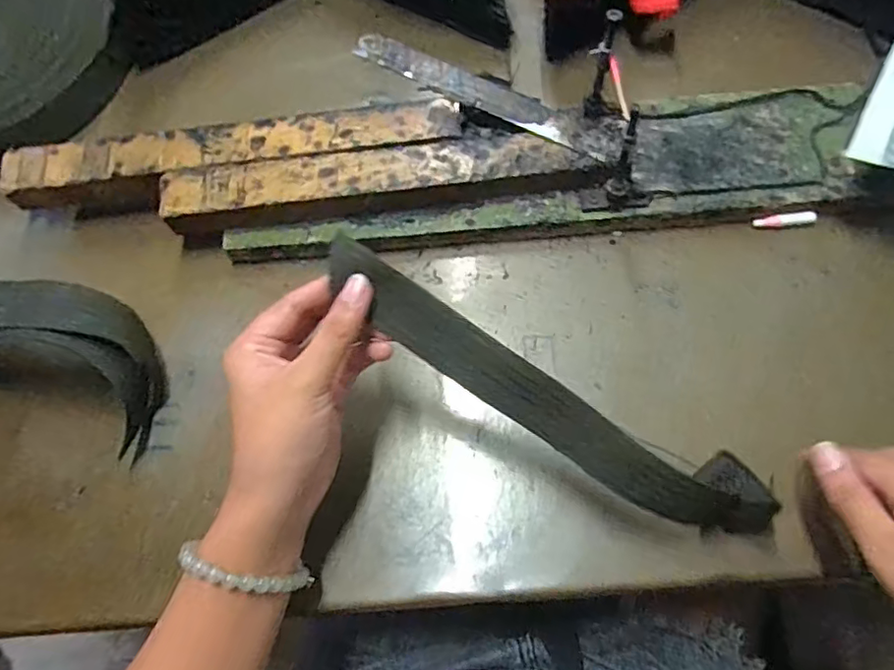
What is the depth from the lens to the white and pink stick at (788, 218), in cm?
41.8
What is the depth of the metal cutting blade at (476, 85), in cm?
41.8
